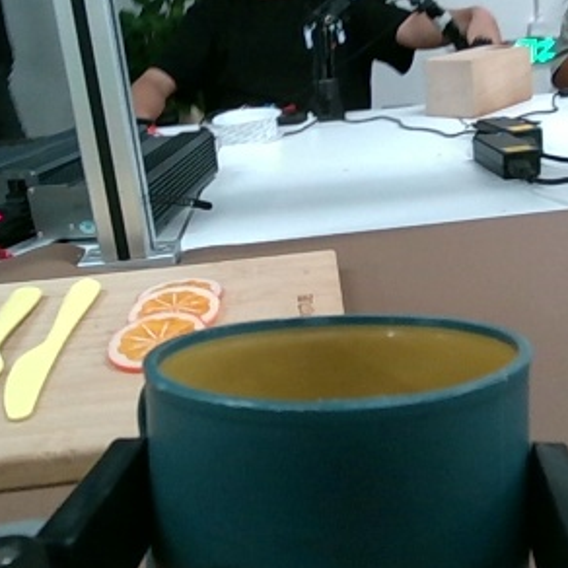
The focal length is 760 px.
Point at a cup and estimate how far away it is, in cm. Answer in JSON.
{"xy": [339, 456], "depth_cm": 11.7}
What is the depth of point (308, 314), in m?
0.476
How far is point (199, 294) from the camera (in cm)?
49.8
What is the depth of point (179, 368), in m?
0.160
